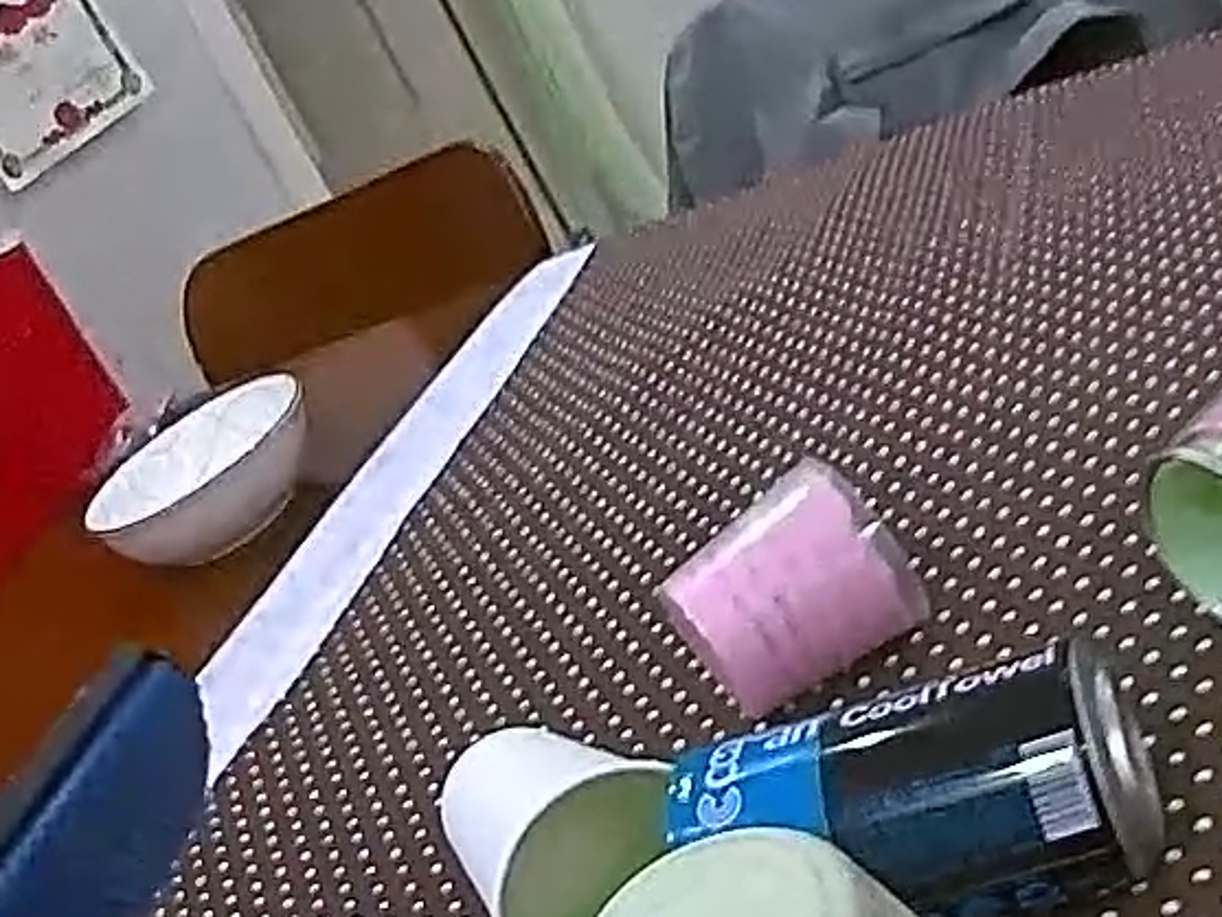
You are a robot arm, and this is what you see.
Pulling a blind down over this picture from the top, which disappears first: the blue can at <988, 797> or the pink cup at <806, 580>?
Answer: the pink cup
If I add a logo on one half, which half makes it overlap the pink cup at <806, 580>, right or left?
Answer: right
